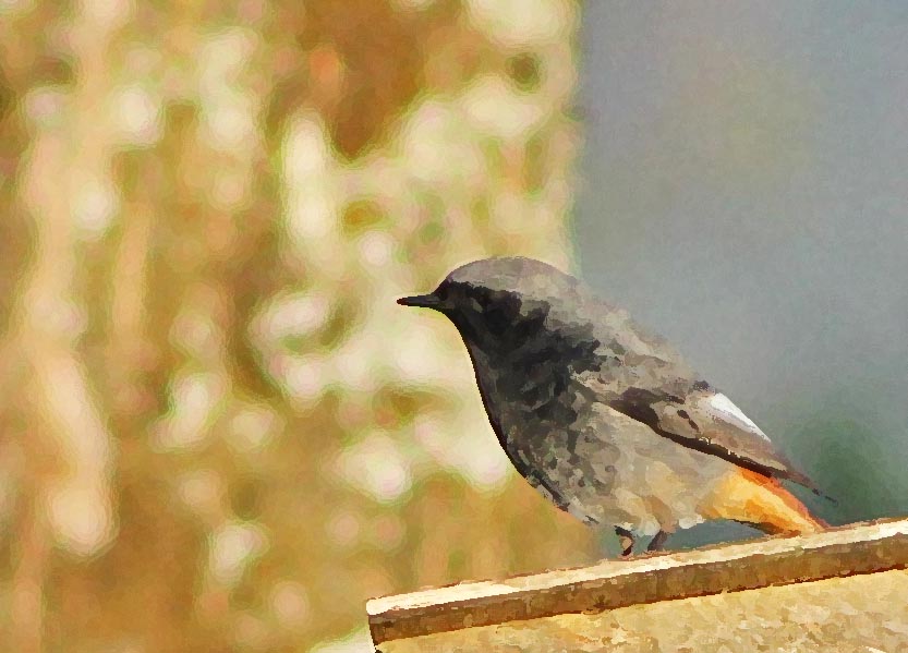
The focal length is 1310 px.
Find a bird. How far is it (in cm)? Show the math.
Position in the image: (609, 410)
Endpoints: (439, 286), (815, 531)
Span in pixels = sqrt((815 - 439)^2 + (531 - 286)^2) = 449 px
Physical span ≈ 12.8 cm
Distance = focal length * physical span / span in pixels = 1310 * 12.8 / 449 = 37.3 cm
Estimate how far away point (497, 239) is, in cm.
46.0
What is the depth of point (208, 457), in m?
0.441
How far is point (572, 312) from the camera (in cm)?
38.1
